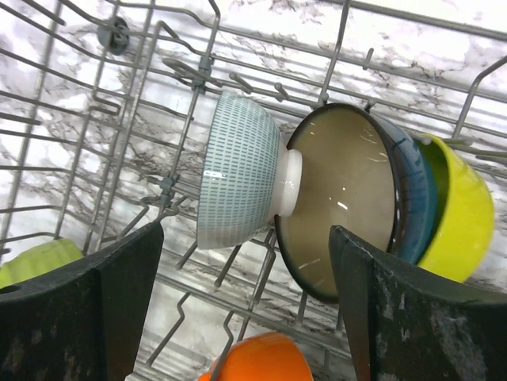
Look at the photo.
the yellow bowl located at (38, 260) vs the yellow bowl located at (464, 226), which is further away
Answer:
The yellow bowl located at (38, 260)
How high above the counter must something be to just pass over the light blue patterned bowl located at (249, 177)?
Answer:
About 14.3 centimeters
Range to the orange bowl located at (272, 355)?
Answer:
About 22.1 centimeters
